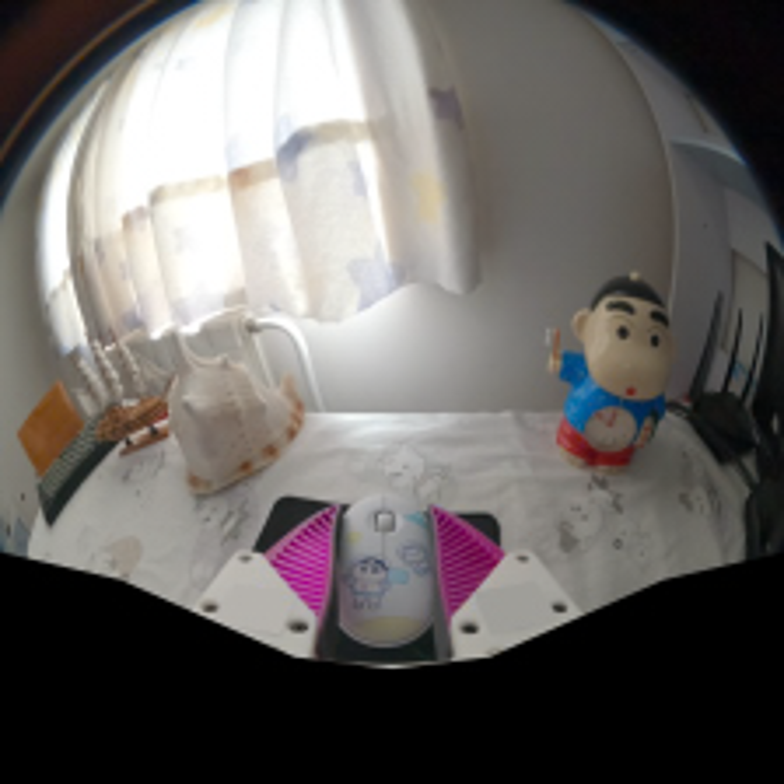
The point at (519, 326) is 36 millimeters above the table.
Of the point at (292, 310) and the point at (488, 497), the point at (292, 310) is higher.
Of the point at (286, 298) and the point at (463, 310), the point at (463, 310) is lower.
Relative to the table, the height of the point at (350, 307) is 129 millimeters.
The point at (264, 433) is 32 millimeters above the table.
